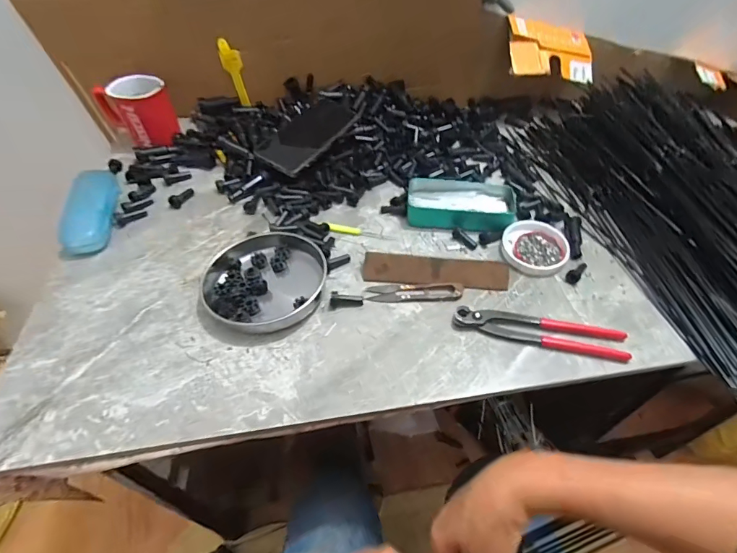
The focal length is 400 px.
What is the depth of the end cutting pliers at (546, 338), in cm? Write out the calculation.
Opposite edges: (452, 320), (630, 353)
Actual size across the view ≈ 20.8 cm
Size in the image = sqrt((630 - 452)^2 + (353 - 320)^2) = 181 px
Distance = focal length * actual size / size in the image = 400 * 20.8 / 181 = 46.0 cm
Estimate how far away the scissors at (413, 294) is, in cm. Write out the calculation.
Opposite edges: (362, 293), (463, 293)
Actual size across the view ≈ 12.2 cm
Size in the image = 463 - 362 = 101 px
Distance = focal length * actual size / size in the image = 400 * 12.2 / 101 = 48.3 cm
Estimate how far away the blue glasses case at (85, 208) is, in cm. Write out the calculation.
Opposite edges: (99, 169), (78, 257)
Actual size across the view ≈ 11.9 cm
Size in the image = sqrt((99 - 78)^2 + (257 - 169)^2) = 90 px
Distance = focal length * actual size / size in the image = 400 * 11.9 / 90 = 52.9 cm
